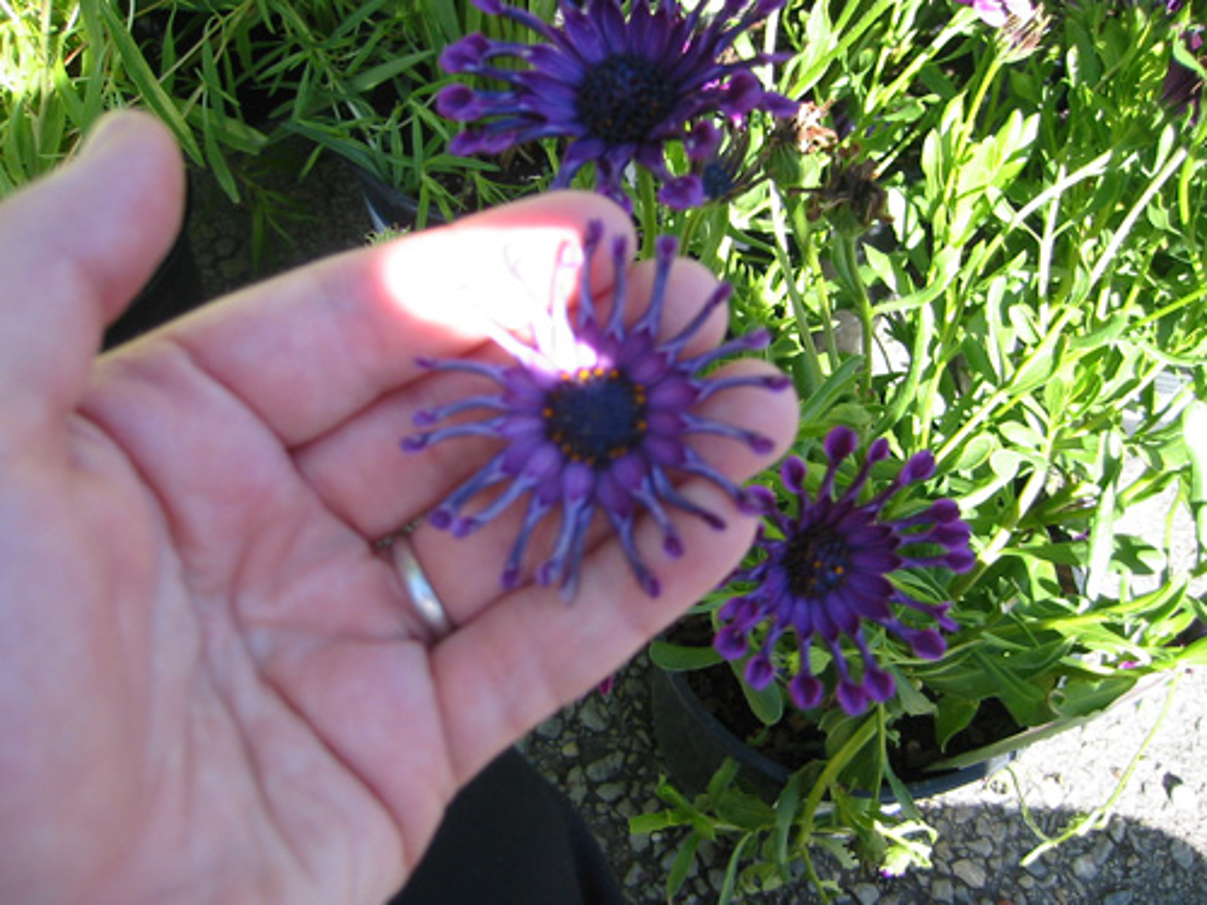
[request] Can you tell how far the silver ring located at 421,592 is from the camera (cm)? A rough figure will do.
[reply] Approx. 30cm
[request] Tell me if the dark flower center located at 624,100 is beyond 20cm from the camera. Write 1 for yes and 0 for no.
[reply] 1
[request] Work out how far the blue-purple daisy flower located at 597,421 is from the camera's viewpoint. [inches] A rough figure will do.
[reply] Approx. 11in
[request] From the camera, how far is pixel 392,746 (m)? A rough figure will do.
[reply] Approx. 0.29m
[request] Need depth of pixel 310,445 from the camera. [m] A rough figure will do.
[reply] Approx. 0.30m
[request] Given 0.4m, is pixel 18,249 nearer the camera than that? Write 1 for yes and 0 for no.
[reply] 1
